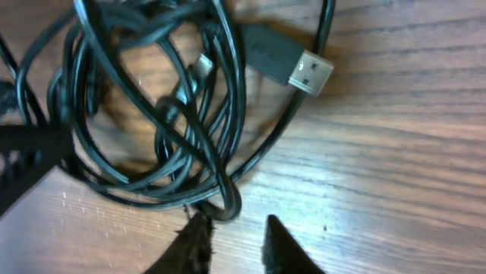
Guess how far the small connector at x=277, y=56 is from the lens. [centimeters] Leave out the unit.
9.4

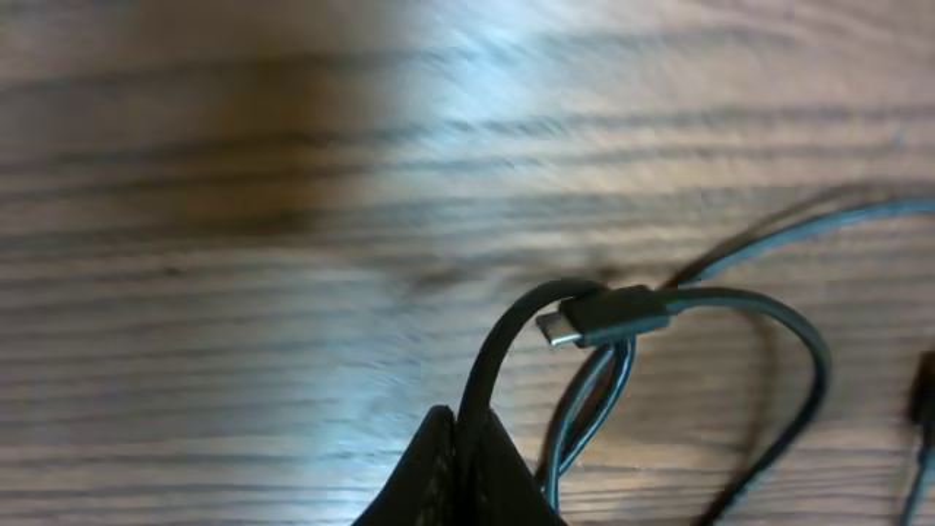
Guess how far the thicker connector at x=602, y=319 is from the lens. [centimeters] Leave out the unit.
10.7

